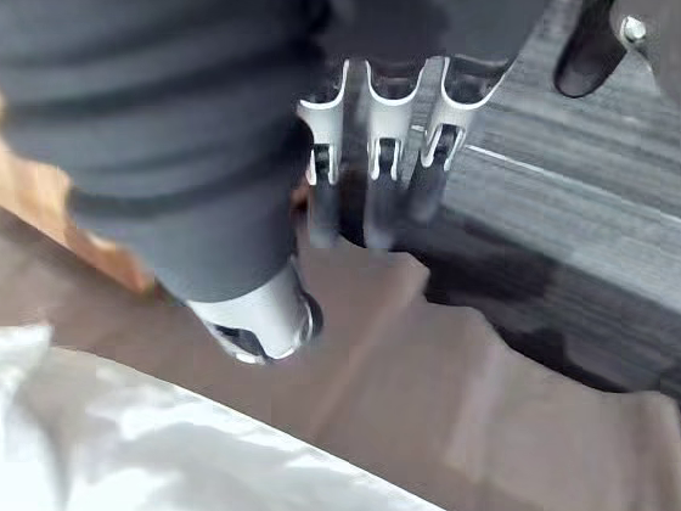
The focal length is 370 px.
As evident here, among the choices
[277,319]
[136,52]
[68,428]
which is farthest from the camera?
[68,428]

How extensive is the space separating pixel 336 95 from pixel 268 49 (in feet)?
0.139

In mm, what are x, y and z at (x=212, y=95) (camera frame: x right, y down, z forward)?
(-33, -41, 96)

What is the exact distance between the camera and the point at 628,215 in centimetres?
54.0

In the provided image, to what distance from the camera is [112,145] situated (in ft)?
0.321

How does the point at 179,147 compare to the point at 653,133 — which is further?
the point at 653,133

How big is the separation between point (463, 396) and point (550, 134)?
399 mm

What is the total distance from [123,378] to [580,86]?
656 mm

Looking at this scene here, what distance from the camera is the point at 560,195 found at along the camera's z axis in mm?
566

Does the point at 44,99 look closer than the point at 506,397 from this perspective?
Yes

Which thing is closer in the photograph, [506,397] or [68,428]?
[68,428]

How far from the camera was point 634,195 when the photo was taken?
52.8cm

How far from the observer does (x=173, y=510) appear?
11.05 inches

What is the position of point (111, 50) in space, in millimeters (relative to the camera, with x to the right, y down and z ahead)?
(-52, -47, 84)

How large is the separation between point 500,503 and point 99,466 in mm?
408

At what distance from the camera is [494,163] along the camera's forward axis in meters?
0.587

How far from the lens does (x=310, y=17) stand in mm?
104

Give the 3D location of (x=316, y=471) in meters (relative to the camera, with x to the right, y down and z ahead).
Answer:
(-0.022, 0.204, 0.342)

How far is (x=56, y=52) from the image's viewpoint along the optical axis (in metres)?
0.084

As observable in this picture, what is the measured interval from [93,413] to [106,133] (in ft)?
1.056

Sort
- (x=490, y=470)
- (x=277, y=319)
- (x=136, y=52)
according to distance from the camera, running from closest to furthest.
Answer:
(x=136, y=52) < (x=277, y=319) < (x=490, y=470)

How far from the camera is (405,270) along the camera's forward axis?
680mm
